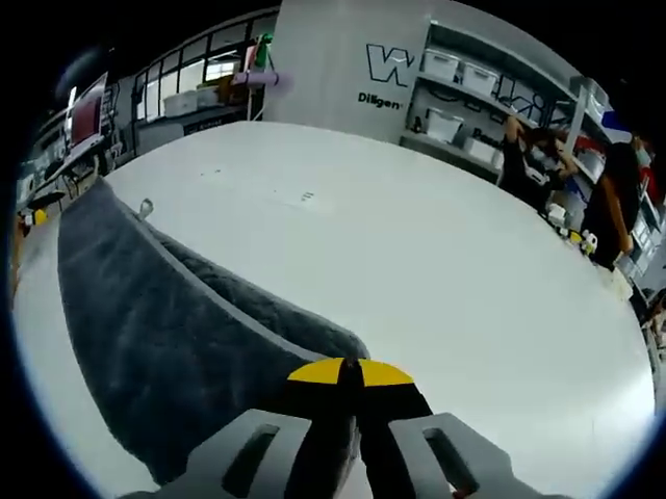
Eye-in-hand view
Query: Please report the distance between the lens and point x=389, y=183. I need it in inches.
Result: About 15.5 in
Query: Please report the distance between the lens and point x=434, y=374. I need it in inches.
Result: About 5.6 in
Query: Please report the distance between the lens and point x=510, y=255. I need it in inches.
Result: About 11.6 in
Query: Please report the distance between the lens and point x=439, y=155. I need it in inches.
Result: About 78.3 in
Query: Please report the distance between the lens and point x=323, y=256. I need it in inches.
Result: About 8.6 in
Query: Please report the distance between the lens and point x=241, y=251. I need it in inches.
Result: About 8.0 in
